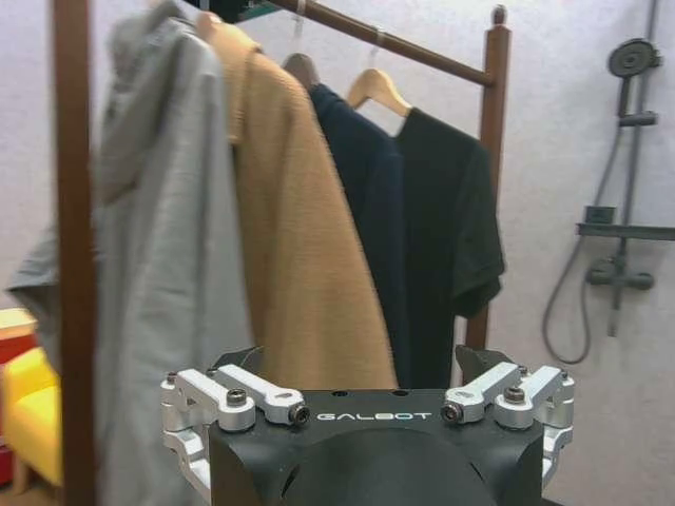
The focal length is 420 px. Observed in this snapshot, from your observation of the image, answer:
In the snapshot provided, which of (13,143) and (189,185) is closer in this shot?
(189,185)

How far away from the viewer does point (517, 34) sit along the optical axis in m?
1.568

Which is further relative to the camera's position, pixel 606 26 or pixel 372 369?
pixel 606 26

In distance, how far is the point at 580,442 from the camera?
4.876 feet

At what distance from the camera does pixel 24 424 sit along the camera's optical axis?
1.429 meters

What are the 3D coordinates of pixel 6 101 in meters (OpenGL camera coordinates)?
(-1.282, 0.605, -1.586)

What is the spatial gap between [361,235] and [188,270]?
195mm

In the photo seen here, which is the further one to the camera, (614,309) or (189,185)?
(614,309)

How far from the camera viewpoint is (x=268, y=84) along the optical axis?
14.73 inches

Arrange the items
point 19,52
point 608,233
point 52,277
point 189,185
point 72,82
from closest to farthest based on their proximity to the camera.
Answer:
point 189,185
point 72,82
point 52,277
point 608,233
point 19,52

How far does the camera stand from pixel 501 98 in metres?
0.855

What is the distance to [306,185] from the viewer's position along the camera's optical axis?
350 mm

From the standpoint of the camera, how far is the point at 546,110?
153.4cm

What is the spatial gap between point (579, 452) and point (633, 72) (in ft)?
4.313

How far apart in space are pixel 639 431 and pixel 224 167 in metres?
1.713

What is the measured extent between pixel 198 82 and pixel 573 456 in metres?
1.790

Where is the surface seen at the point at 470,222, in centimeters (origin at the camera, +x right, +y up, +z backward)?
(18.4, 5.0, -58.1)

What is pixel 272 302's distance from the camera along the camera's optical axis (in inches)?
13.50

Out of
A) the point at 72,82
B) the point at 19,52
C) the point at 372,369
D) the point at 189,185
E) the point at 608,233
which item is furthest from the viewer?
the point at 19,52

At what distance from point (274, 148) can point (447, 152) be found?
0.318 m

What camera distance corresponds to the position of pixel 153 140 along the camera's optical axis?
0.386 meters

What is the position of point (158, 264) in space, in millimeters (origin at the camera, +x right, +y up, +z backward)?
(-124, -4, -285)

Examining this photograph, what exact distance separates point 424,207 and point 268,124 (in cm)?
30.0
